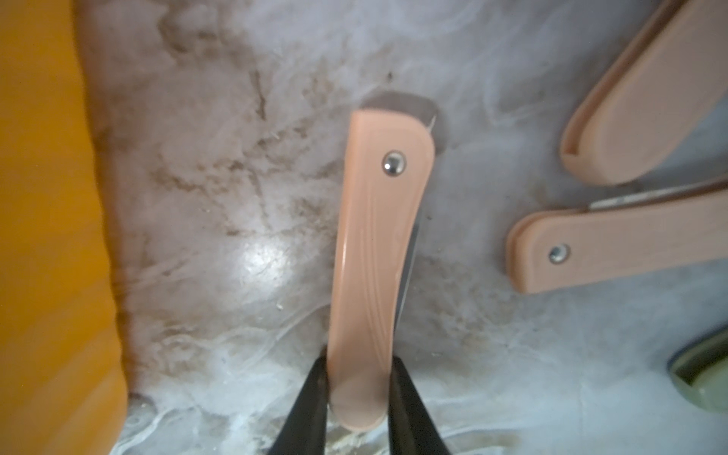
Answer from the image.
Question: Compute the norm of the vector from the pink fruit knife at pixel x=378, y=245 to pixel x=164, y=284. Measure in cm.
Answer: about 7.2 cm

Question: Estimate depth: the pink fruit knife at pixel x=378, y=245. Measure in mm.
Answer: about 68 mm

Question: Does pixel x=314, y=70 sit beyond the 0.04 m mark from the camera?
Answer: yep

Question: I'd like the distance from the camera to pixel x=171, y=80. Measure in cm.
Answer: about 6.5 cm

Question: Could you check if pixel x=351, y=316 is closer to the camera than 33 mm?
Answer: nope

